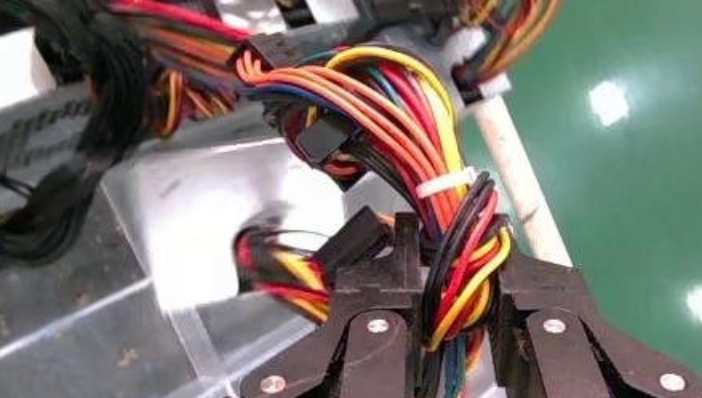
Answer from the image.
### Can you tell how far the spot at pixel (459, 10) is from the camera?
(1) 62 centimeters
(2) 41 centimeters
(2) 41 centimeters

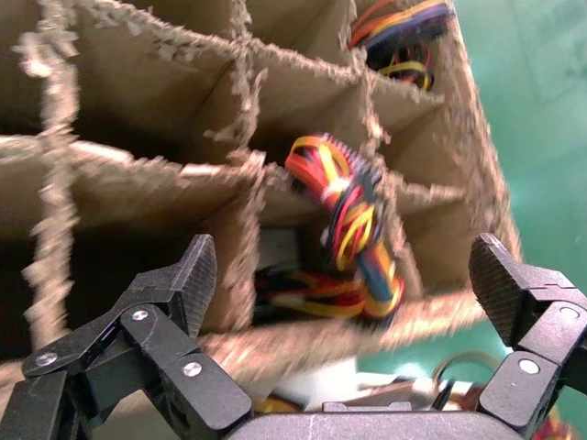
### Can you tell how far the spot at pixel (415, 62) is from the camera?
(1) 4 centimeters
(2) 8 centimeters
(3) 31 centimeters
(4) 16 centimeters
(3) 31 centimeters

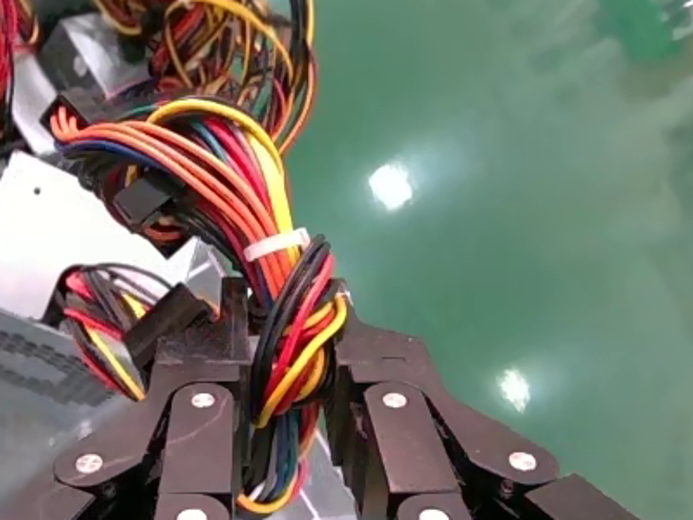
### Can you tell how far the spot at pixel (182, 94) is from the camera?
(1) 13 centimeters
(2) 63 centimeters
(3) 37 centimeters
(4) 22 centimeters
(3) 37 centimeters

